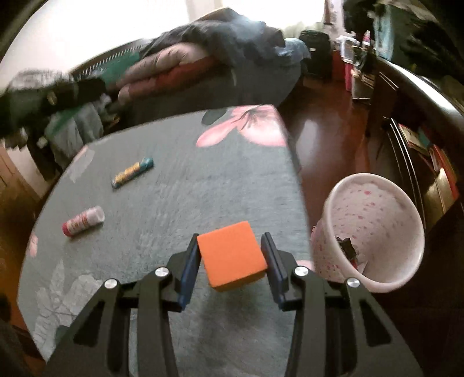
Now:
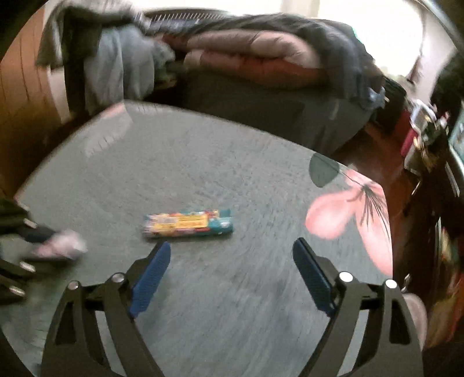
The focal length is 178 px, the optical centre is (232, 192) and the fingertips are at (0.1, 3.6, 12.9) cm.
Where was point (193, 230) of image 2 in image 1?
[133, 171]
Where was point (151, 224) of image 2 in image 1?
[114, 179]
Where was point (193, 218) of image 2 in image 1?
[132, 166]
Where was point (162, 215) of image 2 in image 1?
[118, 173]
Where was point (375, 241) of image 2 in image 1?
[258, 133]
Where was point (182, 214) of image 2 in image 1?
[128, 168]
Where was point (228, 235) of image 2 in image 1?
[152, 166]
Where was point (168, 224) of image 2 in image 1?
[121, 174]
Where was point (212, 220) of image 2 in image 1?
[141, 162]
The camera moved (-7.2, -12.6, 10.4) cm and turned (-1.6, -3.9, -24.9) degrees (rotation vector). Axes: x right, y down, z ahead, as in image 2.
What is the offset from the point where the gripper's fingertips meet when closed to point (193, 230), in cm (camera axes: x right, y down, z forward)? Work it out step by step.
Same point in image 1: (133, 171)
Lens distortion: too large to triangulate
Depth ≈ 14.2 cm
Right of the camera ≈ -3.2 cm
Down from the camera ≈ 3.2 cm
Offset = (right, down, depth) − fingertips = (-3.2, 3.2, 14.2) − (0.1, 3.6, 12.9) = (-3.3, -0.4, 1.3) cm
Between the fingers? maybe
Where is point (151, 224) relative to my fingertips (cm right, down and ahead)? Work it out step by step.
Same point in image 1: (114, 179)
Lens distortion: too large to triangulate
Depth ≈ 14.0 cm
Right of the camera ≈ -7.0 cm
Down from the camera ≈ 2.8 cm
Offset = (right, down, depth) − fingertips = (-7.0, 2.8, 14.0) − (0.1, 3.6, 12.9) = (-7.1, -0.8, 1.1) cm
Between the fingers? no
